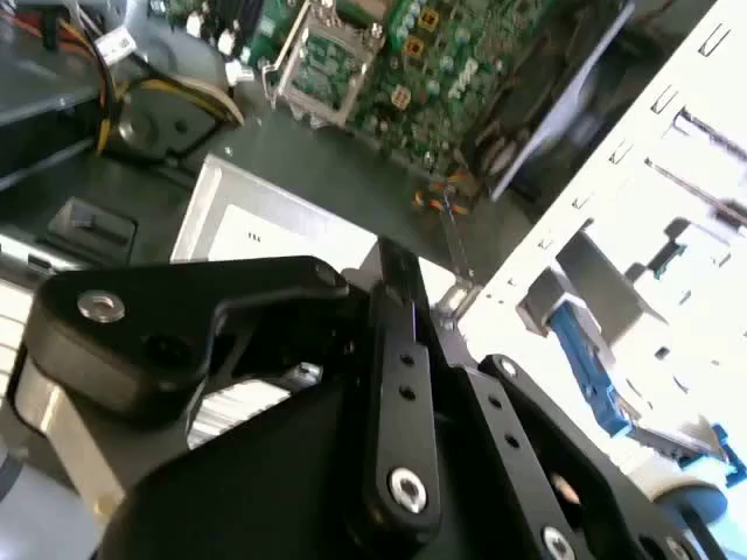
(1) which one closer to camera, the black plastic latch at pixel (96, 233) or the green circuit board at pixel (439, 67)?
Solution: The black plastic latch.
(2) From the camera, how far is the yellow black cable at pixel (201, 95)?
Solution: 32.1 cm.
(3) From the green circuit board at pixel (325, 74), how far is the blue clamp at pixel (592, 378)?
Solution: 27.6 cm.
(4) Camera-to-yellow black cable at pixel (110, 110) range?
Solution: 28.8 cm.
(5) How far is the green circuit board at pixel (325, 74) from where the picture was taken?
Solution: 31.2 cm.
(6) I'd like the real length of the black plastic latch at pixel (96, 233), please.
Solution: 3.7 cm.
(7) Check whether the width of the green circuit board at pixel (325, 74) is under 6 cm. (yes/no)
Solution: Yes.
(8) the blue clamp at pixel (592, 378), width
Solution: 2.0 cm.
